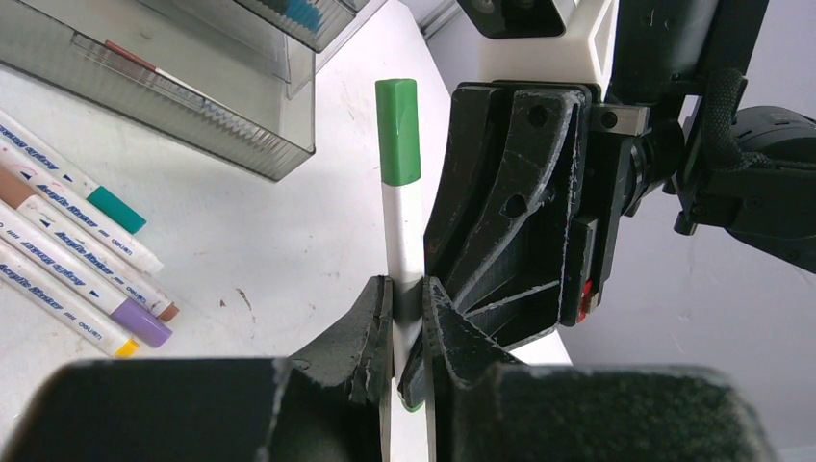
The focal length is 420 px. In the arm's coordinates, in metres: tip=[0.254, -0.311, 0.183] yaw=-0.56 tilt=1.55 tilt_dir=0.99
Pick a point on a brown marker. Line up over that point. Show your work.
Brown marker: at (18, 196)
Spot straight below the gripper: (197, 389)
Offset right in the image: about -0.118 m
Offset up in the image: about 0.066 m
Image right, in the arm's axes = (cos(yaw), sin(yaw)) = (cos(-0.56), sin(-0.56)) = (0.847, -0.531)
Image up, in the arm's axes = (-sin(yaw), cos(yaw)) = (0.531, 0.847)
Move = offset right * image right + offset up * image up = -0.118 * (0.847, -0.531) + 0.066 * (0.531, 0.847) = (-0.065, 0.119) m
New position = tip + move = (0.254, -0.311) + (-0.065, 0.119) = (0.189, -0.192) m
Distance to move = sqrt((-0.065)^2 + 0.119^2) = 0.136 m
Already lined up (within 0.02 m)? 0.136 >= 0.02, so no
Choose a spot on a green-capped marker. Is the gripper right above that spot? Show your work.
Green-capped marker: at (397, 117)
Spot straight below the gripper: (197, 389)
Offset right in the image: about -0.043 m, ignoring height (the point only appears right of the landing spot because of the viewpoint)
Offset up in the image: about 0.023 m
Image right, in the arm's axes = (cos(yaw), sin(yaw)) = (cos(-0.56), sin(-0.56)) = (0.847, -0.531)
Image up, in the arm's axes = (-sin(yaw), cos(yaw)) = (0.531, 0.847)
Move = offset right * image right + offset up * image up = -0.043 * (0.847, -0.531) + 0.023 * (0.531, 0.847) = (-0.024, 0.042) m
New position = tip + move = (0.254, -0.311) + (-0.024, 0.042) = (0.230, -0.269) m
Distance to move = sqrt((-0.024)^2 + 0.042^2) = 0.048 m
Lined up (within 0.02 m)? 0.048 >= 0.02, so no
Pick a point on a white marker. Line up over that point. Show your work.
White marker: at (24, 276)
Spot straight below the gripper: (197, 389)
Offset right in the image: about -0.097 m
Offset up in the image: about 0.027 m
Image right, in the arm's axes = (cos(yaw), sin(yaw)) = (cos(-0.56), sin(-0.56)) = (0.847, -0.531)
Image up, in the arm's axes = (-sin(yaw), cos(yaw)) = (0.531, 0.847)
Move = offset right * image right + offset up * image up = -0.097 * (0.847, -0.531) + 0.027 * (0.531, 0.847) = (-0.068, 0.074) m
New position = tip + move = (0.254, -0.311) + (-0.068, 0.074) = (0.186, -0.237) m
Distance to move = sqrt((-0.068)^2 + 0.074^2) = 0.100 m
Already lined up (within 0.02 m)? 0.100 >= 0.02, so no
